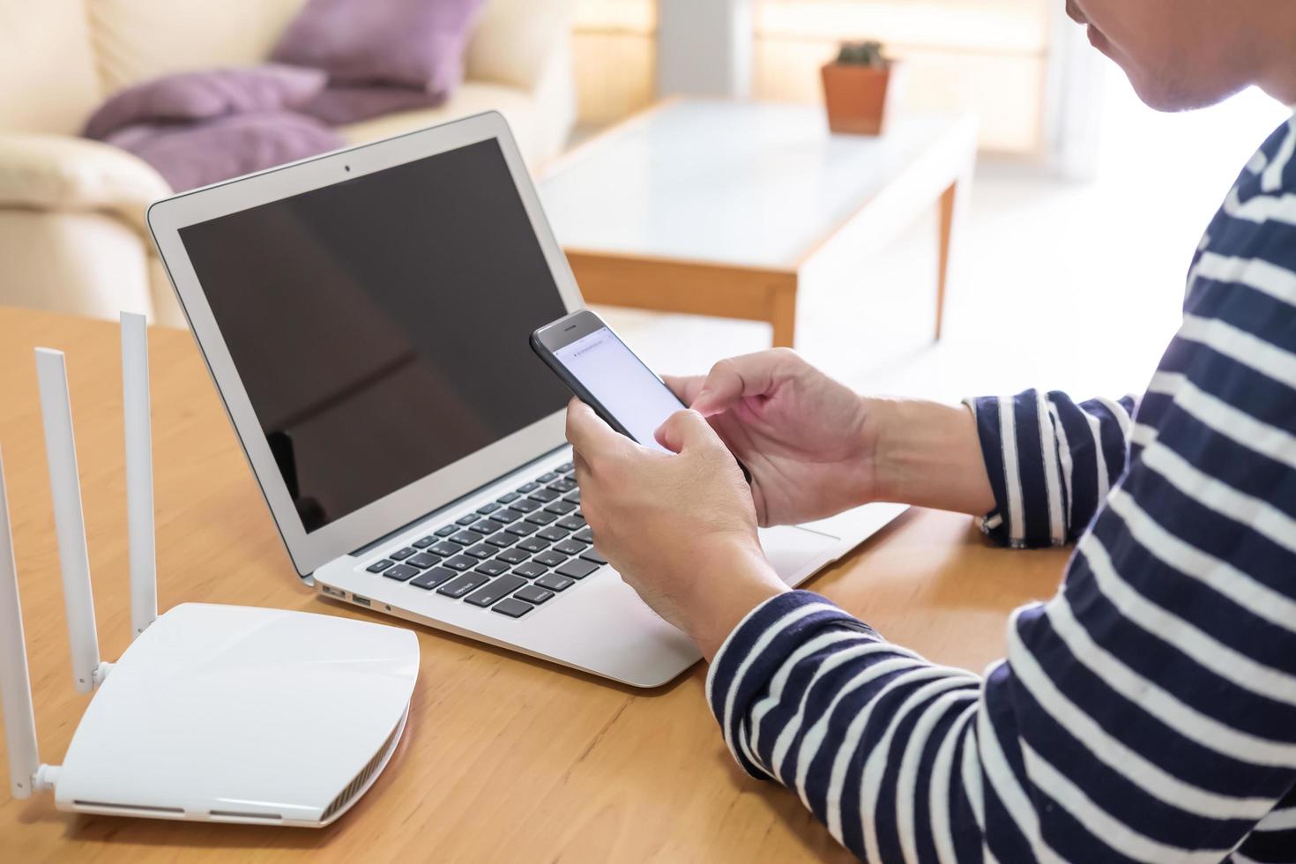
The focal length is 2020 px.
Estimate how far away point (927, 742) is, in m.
0.86
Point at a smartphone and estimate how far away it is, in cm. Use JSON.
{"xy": [607, 375], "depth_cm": 110.6}
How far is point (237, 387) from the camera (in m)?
1.07
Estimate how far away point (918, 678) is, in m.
0.89
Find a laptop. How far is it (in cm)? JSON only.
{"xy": [422, 392], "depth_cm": 115.7}
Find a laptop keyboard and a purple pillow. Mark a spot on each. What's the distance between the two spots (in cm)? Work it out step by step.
Laptop keyboard: at (503, 551), depth: about 109.6 cm
Purple pillow: at (207, 94), depth: about 288.6 cm
Difference across the image: about 77.3 cm
Depth difference = 288.6 - 109.6 = 179.0 cm
Total distance = sqrt(difference across the image^2 + depth difference^2) = sqrt(77.3^2 + 179.0^2) = 195.0 cm
